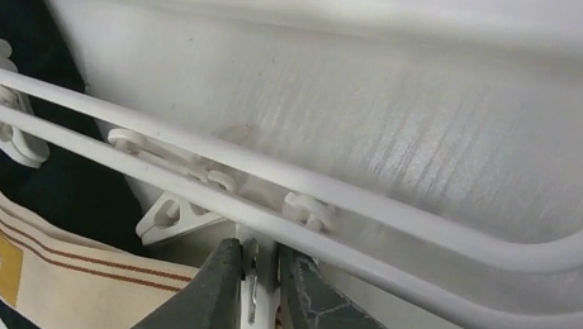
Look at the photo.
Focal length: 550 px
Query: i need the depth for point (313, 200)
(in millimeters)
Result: 132 millimeters.
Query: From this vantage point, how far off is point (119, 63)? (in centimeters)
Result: 21.6 centimeters.
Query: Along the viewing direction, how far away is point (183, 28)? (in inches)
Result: 7.9 inches.
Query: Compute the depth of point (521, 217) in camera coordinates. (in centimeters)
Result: 13.8 centimeters.
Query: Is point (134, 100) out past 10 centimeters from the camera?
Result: Yes.
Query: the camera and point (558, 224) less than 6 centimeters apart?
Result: No.
